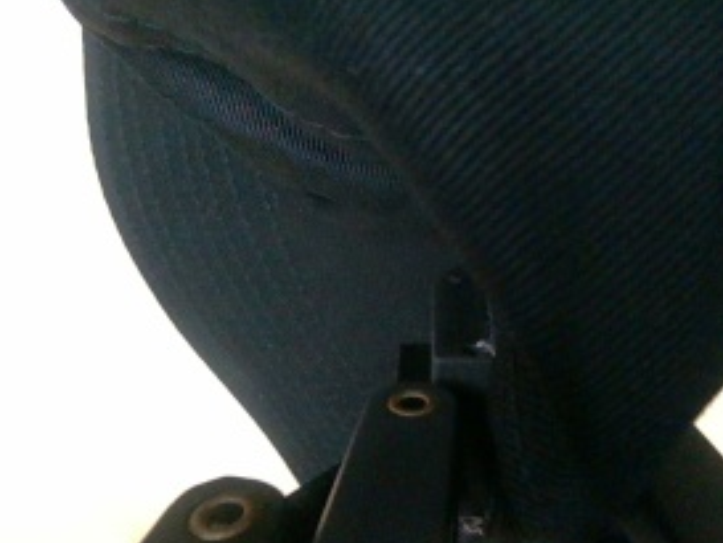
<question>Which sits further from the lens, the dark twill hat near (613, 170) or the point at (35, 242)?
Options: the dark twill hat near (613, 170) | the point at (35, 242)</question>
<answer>the point at (35, 242)</answer>
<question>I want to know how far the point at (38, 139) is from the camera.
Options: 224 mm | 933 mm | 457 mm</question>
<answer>224 mm</answer>
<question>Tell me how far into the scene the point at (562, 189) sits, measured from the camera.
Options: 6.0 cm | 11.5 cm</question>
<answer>6.0 cm</answer>
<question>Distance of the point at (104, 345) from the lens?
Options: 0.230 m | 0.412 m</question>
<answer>0.230 m</answer>
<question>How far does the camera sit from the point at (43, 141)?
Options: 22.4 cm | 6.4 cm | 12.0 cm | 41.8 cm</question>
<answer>22.4 cm</answer>
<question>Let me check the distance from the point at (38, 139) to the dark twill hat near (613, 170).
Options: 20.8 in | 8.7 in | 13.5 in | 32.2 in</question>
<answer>8.7 in</answer>
